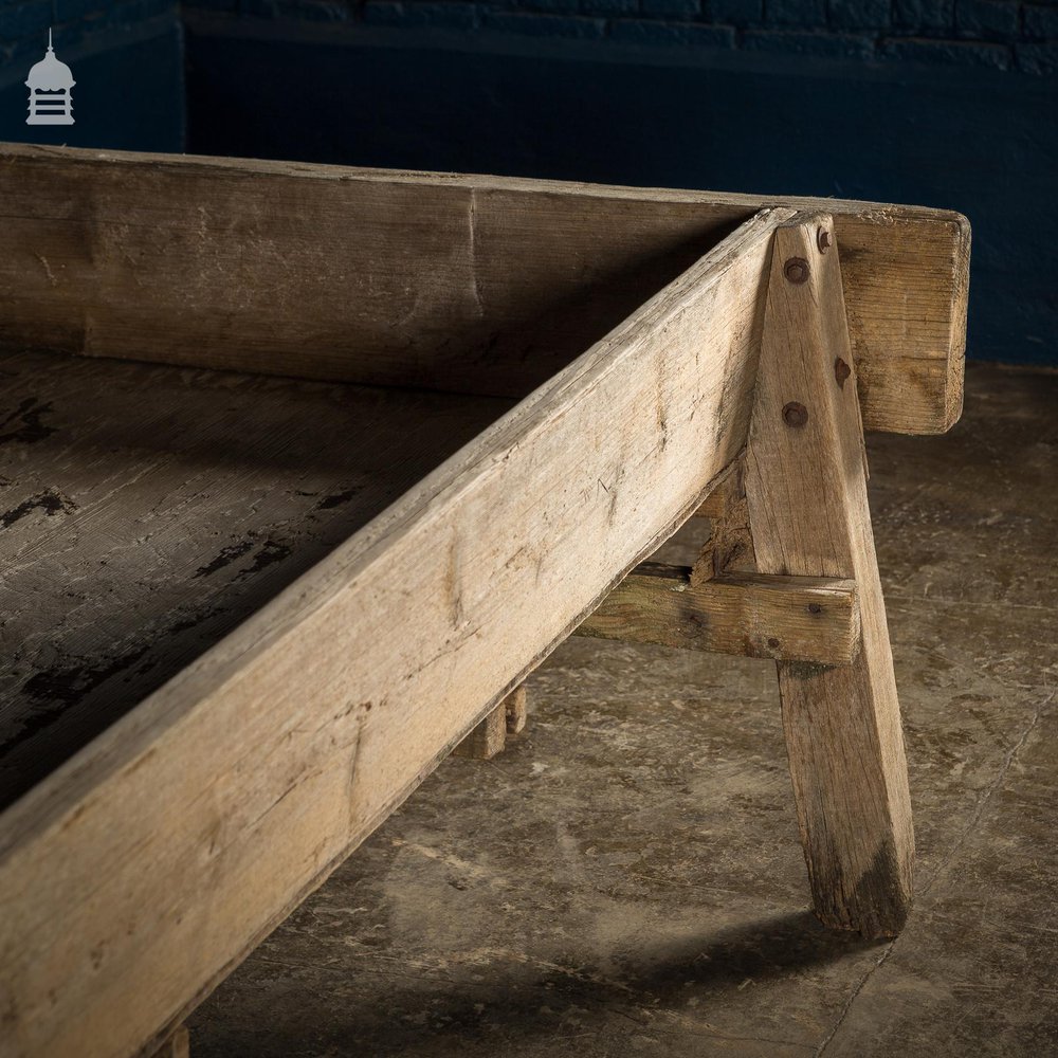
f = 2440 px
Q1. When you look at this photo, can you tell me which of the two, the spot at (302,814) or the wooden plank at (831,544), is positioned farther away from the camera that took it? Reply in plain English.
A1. The wooden plank at (831,544), by depth.

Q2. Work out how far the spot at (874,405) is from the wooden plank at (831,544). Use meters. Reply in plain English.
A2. Somewhere around 0.14 m.

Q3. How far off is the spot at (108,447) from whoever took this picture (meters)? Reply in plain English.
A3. It's about 2.31 m away.

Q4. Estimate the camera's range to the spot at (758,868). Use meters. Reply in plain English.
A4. Roughly 2.64 m from the viewpoint.

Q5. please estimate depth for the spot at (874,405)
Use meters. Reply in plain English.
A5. It's roughly 2.32 m from the lens.

